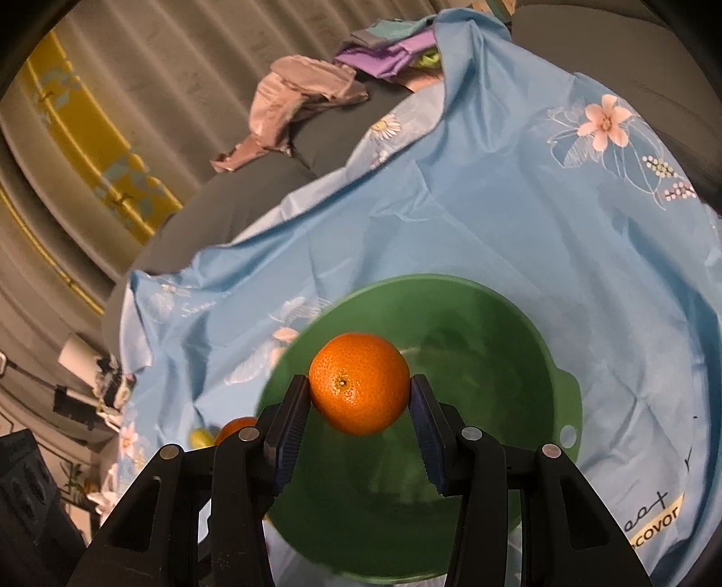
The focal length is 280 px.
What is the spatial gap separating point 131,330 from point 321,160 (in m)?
0.617

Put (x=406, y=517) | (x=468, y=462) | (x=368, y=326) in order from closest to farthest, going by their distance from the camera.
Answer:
(x=468, y=462), (x=406, y=517), (x=368, y=326)

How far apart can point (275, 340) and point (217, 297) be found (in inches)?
12.92

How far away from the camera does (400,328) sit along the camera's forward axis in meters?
0.236

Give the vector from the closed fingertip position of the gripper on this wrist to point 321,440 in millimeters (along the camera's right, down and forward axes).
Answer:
(-35, 78, 97)

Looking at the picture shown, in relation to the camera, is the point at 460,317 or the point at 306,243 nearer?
the point at 460,317

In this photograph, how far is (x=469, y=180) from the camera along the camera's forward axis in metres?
0.380

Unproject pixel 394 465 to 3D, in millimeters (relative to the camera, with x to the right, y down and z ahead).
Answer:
(27, 122, 194)

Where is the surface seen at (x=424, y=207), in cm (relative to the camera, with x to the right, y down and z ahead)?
(9.4, -14.9, 37.9)

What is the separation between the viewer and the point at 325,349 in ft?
0.381

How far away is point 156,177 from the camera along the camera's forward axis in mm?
724

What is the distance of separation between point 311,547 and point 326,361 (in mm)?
120

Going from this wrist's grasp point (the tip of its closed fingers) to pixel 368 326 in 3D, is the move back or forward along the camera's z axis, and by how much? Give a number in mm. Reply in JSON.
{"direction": "forward", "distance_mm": 108}

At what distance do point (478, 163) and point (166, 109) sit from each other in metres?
0.975

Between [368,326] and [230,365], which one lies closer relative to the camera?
[368,326]

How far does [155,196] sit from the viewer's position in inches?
29.85

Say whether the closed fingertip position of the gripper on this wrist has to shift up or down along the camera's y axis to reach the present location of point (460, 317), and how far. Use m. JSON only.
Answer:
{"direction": "up", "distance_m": 0.031}

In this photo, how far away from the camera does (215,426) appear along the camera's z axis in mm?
324

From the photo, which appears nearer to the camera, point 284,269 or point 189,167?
point 284,269

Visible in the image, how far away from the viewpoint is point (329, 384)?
0.105 meters

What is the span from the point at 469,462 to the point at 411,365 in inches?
6.85

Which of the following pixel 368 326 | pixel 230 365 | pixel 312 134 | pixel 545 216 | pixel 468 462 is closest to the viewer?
pixel 468 462

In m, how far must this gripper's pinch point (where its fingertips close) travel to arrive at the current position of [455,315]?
0.108

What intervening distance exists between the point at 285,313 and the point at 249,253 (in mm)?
220

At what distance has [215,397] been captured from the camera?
0.324 m

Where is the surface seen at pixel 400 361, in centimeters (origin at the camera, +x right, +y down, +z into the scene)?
(1.7, 2.1, 11.3)

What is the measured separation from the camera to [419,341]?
0.238 m
